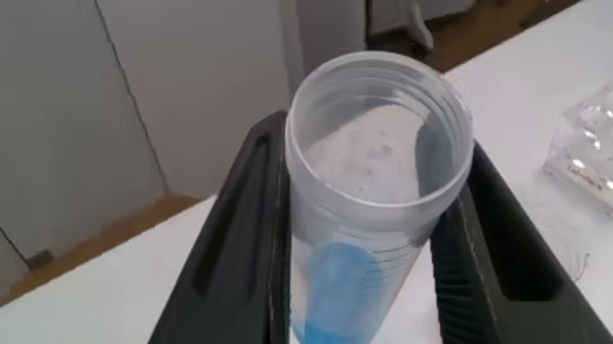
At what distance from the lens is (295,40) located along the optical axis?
1.07 m

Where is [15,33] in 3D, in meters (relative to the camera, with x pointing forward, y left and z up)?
(0.994, 0.553, 0.263)

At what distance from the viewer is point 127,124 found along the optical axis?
126.7 cm

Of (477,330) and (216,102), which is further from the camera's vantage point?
(216,102)

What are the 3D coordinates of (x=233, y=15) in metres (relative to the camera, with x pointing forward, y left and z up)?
(1.020, 0.142, 0.303)

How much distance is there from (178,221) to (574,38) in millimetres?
535

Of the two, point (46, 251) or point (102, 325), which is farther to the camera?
point (46, 251)

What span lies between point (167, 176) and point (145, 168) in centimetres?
8.3

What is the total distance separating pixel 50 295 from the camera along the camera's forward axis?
1.546 feet

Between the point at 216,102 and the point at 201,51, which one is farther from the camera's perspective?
the point at 216,102

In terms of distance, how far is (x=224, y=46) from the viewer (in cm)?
108.0

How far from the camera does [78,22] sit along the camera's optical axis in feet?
3.46

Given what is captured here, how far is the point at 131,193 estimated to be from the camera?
4.584 feet

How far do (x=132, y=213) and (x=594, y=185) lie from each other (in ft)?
3.97

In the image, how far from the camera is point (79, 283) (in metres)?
0.48

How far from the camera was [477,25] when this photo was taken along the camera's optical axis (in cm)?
190.7

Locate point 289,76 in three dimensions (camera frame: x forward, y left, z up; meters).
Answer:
(1.111, 0.036, 0.200)

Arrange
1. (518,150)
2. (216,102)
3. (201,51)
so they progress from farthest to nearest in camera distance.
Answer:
(216,102) → (201,51) → (518,150)

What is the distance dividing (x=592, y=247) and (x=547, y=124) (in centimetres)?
15.8

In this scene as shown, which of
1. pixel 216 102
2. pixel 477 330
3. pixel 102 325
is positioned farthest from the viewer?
pixel 216 102

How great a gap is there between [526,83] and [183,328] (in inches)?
24.49

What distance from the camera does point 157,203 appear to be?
1.47 metres
